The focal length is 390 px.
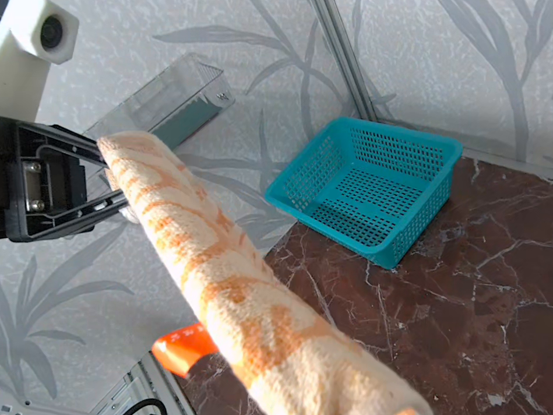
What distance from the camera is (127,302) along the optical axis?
33.05 inches

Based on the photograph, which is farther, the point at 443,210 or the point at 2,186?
the point at 443,210

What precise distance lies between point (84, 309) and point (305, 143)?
1.889 feet

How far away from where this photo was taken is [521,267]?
0.578 meters

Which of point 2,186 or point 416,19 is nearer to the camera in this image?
point 2,186

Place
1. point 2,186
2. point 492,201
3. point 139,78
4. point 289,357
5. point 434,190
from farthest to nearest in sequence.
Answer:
point 139,78 → point 492,201 → point 434,190 → point 2,186 → point 289,357

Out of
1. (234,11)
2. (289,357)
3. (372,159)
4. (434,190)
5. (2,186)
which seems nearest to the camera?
(289,357)

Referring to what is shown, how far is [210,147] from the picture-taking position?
0.843 m

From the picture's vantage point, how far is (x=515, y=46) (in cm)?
60.5

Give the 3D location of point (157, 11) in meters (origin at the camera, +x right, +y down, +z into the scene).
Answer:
(-0.197, -0.311, 0.727)

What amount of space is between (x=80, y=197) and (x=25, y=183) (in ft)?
0.126

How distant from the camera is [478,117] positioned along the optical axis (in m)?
0.755

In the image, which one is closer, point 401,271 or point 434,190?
point 434,190

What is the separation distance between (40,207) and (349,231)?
2.092ft

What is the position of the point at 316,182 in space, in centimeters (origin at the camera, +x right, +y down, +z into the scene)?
(10.0, -5.2, 92.9)

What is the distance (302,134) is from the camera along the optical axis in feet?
3.114

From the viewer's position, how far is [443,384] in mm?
526

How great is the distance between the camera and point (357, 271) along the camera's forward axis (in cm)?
73.9

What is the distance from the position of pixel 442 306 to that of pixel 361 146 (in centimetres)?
41.9

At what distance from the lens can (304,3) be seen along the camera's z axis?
861 mm

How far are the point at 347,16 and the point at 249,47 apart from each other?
22.4 centimetres

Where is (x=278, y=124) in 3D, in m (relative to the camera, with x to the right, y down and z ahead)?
(0.010, -0.172, 0.910)

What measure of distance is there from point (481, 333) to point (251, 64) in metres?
0.639
